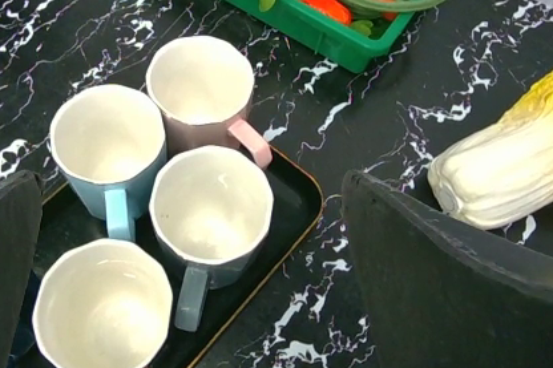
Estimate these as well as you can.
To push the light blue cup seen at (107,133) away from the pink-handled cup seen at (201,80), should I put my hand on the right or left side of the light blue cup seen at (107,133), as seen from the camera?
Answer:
right
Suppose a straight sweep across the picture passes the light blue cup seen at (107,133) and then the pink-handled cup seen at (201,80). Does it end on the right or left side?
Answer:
right
